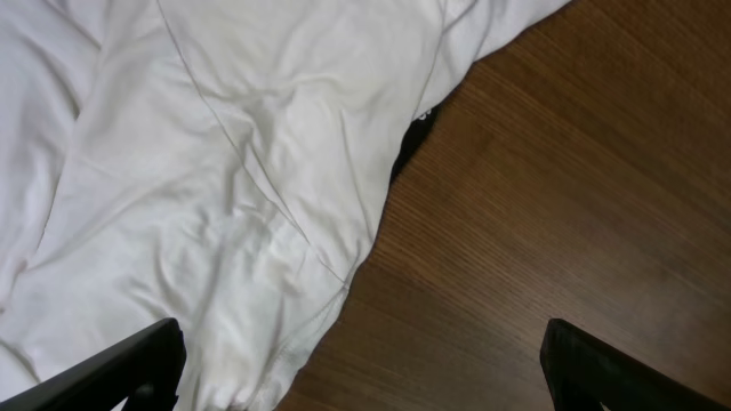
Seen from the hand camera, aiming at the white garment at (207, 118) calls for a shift up.
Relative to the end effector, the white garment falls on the left.
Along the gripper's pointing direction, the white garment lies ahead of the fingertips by 4 inches.
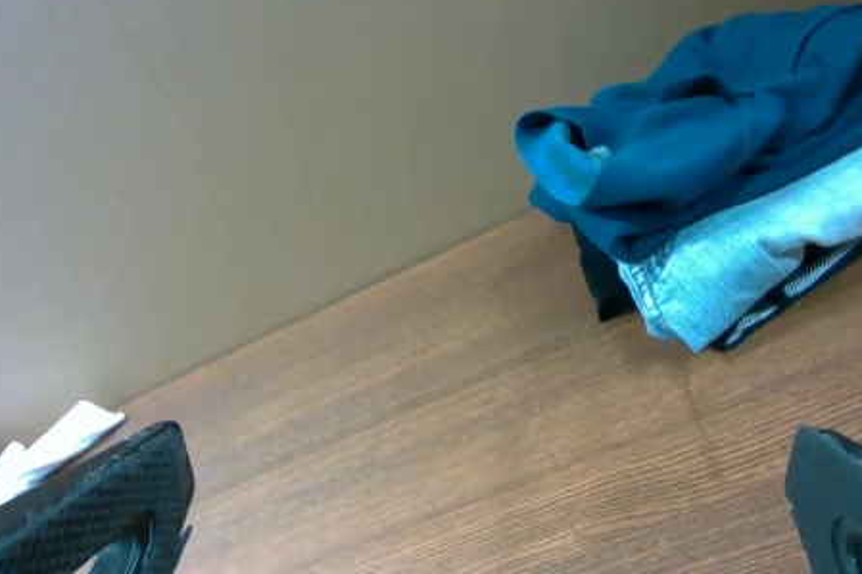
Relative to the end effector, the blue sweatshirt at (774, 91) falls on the right.
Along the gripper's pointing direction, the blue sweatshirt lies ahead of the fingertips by 12 inches.
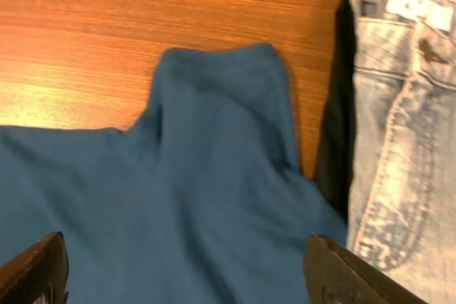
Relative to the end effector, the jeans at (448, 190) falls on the right.
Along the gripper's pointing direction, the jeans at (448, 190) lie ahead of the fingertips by 5 inches.
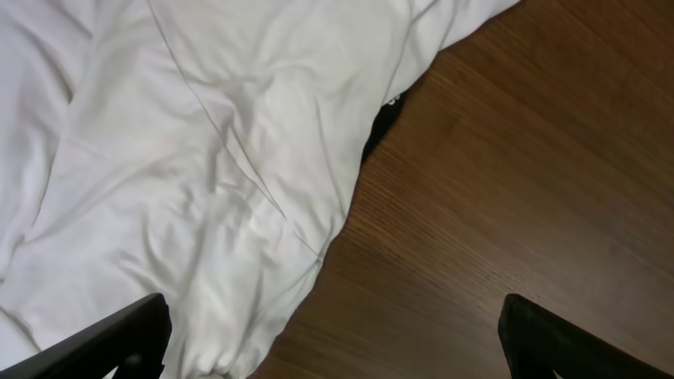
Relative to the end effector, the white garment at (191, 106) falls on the left.
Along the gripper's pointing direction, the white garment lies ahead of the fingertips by 4 inches.
